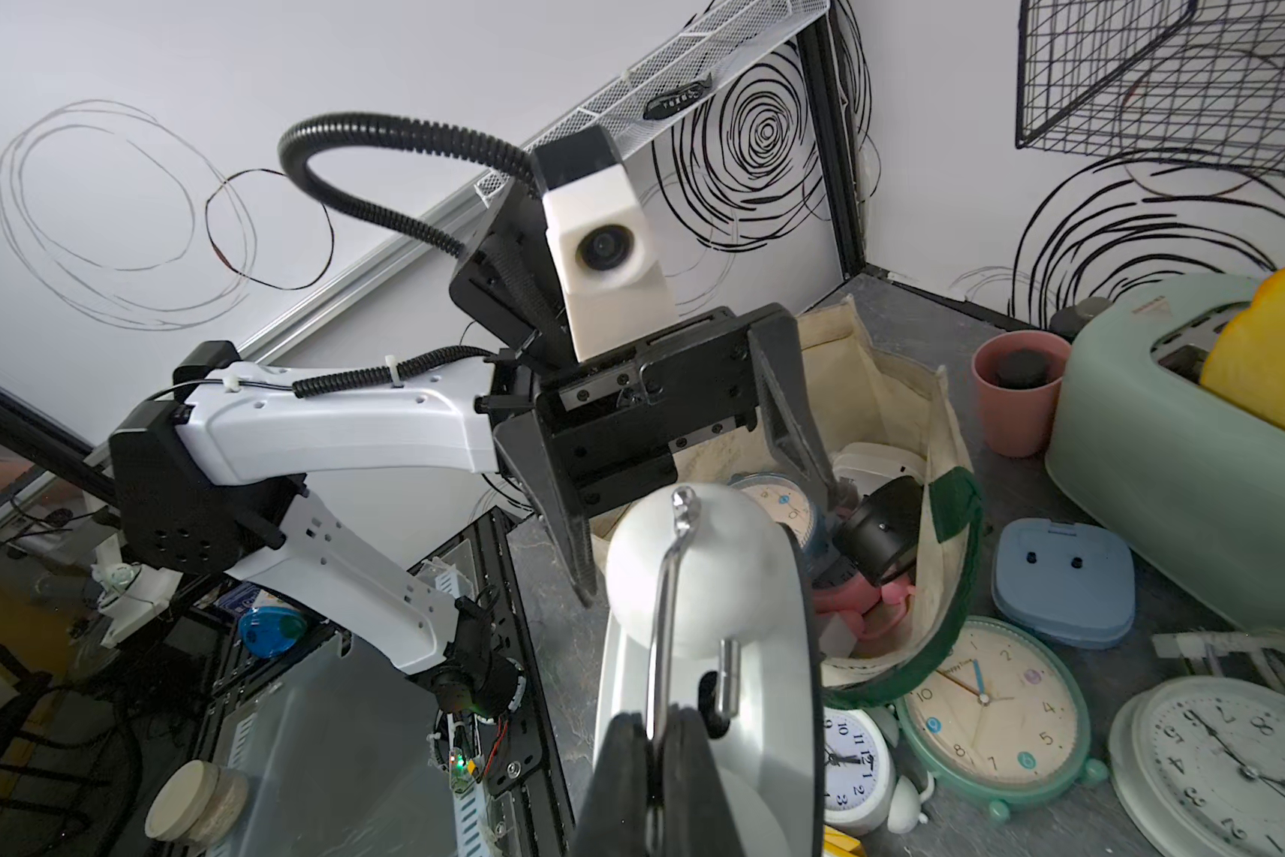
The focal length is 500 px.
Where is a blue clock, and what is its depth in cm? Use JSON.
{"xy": [1063, 580], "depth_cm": 40.6}
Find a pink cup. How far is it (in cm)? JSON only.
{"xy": [1017, 399], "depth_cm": 45.7}
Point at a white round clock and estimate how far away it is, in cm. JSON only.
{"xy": [1247, 779], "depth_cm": 30.4}
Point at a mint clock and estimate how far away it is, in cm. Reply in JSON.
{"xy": [992, 701], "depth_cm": 37.3}
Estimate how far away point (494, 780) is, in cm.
54.1
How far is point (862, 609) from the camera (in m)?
0.465
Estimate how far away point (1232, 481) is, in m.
0.315
